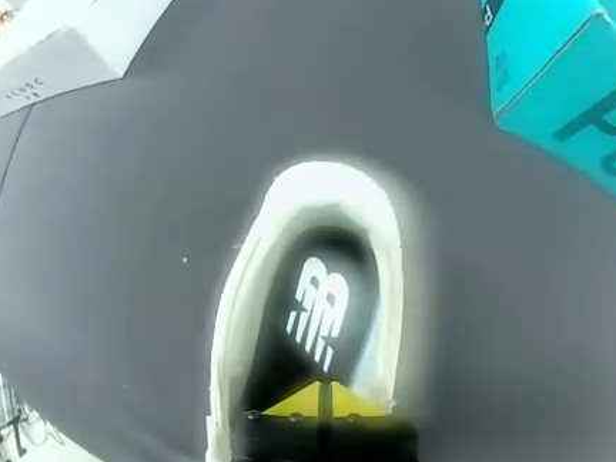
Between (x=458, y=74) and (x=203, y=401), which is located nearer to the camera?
(x=203, y=401)

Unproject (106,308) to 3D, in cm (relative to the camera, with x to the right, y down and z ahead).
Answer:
(-17.7, 5.9, 21.3)

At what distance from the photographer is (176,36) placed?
25.9 centimetres

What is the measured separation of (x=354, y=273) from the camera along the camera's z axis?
0.506ft

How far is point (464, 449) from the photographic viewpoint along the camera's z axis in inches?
6.75

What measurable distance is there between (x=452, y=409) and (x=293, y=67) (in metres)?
0.309

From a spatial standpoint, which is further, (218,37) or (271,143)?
(218,37)

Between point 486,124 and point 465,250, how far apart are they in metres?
0.116

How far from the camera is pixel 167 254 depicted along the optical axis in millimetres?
216

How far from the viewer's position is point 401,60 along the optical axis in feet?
0.762

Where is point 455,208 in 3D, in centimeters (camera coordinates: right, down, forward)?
(10.9, -1.9, 20.6)

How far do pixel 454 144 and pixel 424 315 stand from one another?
137 mm

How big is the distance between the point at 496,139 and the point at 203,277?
26.3 centimetres

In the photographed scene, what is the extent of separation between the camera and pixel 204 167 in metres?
0.225

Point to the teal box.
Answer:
(596, 87)

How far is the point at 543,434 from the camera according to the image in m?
0.164

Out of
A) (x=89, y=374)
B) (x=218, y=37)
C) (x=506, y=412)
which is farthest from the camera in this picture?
(x=218, y=37)

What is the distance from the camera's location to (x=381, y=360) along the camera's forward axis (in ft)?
0.365

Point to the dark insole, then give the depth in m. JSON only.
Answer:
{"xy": [318, 315], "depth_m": 0.156}
